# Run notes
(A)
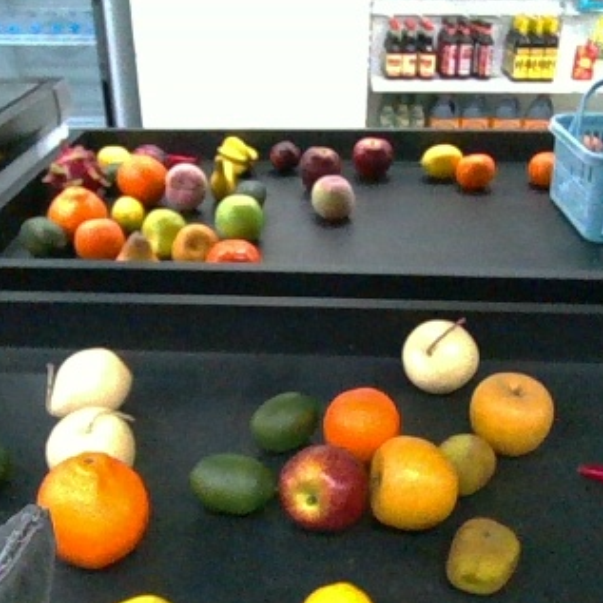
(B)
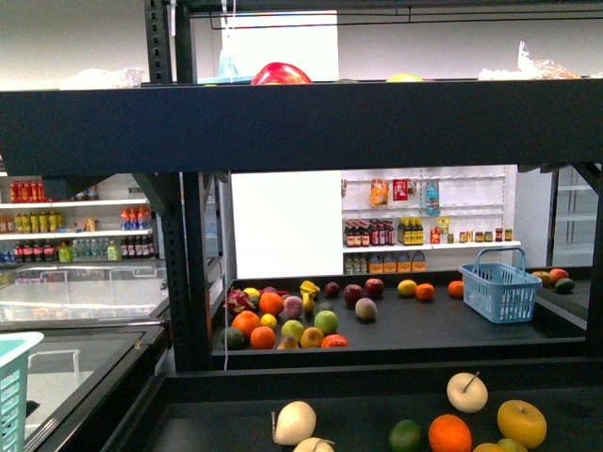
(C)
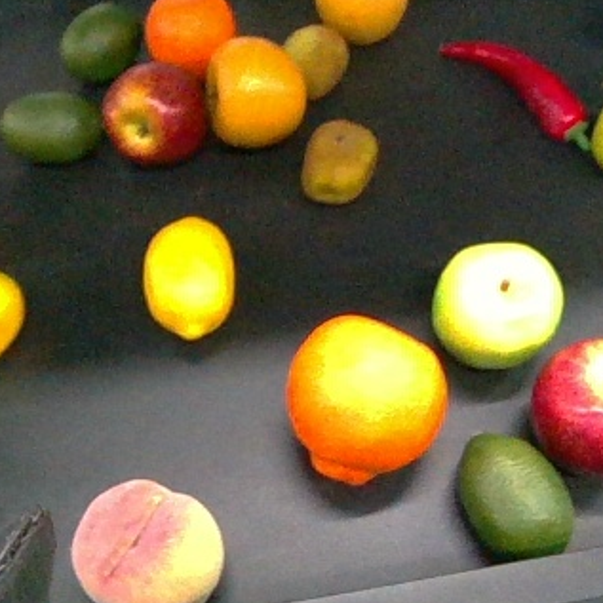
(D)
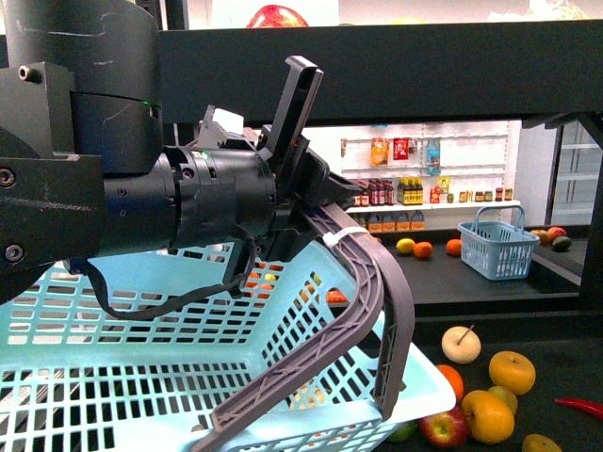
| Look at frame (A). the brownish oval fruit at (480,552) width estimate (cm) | 6 |
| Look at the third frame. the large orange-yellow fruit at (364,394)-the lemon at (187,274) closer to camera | large orange-yellow fruit |
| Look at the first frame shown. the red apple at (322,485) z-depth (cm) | 68 |
